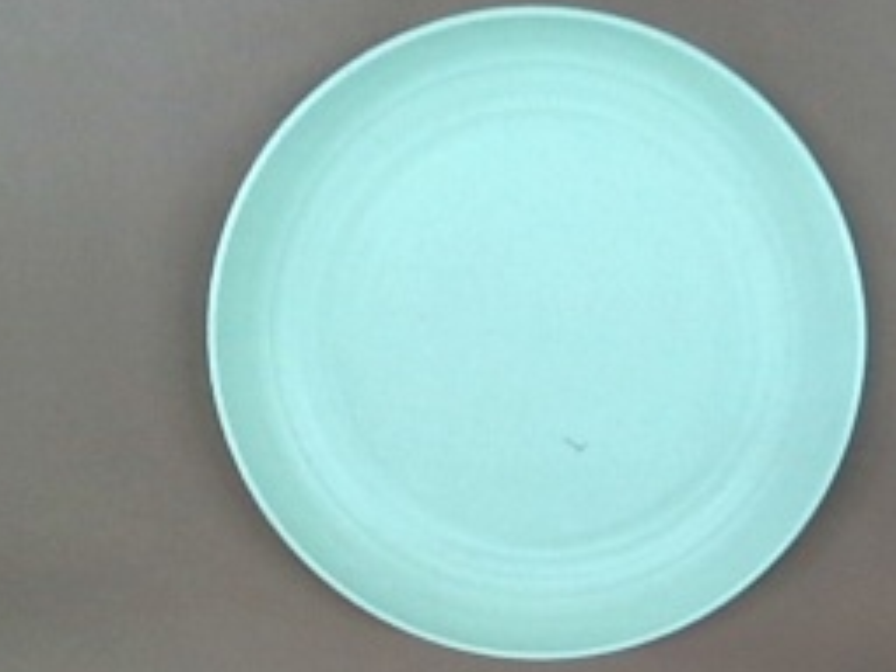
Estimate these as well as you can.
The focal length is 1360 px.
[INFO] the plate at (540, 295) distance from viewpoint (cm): 48
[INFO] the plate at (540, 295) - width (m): 0.22
